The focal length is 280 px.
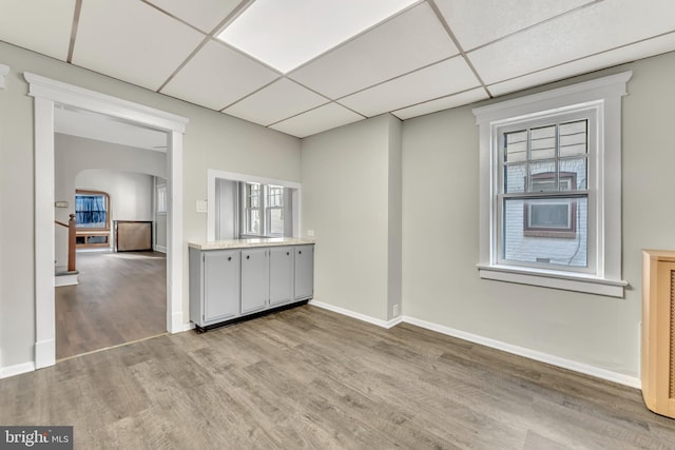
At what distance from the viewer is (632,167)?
85.9 inches

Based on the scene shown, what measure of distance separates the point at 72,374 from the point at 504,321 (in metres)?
3.74

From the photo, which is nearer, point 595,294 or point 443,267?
point 595,294

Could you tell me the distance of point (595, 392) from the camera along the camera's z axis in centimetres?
207

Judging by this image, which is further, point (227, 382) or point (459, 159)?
point (459, 159)

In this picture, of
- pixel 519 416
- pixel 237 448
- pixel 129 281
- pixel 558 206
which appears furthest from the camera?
pixel 129 281

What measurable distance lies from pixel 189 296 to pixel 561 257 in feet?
12.5

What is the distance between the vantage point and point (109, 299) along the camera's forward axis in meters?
4.23

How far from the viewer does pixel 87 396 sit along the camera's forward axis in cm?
193

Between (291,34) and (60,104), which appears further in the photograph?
(60,104)

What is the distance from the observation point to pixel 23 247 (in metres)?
2.20

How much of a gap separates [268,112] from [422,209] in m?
2.14

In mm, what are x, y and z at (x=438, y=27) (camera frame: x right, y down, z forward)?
(656, -1285, 1834)

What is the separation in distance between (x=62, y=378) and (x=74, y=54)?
8.21ft

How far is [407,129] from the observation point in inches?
136

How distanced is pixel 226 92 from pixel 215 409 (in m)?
2.73

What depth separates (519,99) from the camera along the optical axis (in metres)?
2.65

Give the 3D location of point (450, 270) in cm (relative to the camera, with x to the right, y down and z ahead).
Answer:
(125, 50, 311)

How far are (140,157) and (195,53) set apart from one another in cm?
600

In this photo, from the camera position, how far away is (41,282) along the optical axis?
2250mm

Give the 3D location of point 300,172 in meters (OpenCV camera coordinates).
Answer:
(-0.58, -0.81, 4.33)

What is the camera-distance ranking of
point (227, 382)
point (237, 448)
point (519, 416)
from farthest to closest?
point (227, 382)
point (519, 416)
point (237, 448)

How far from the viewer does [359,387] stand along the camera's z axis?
6.91 feet
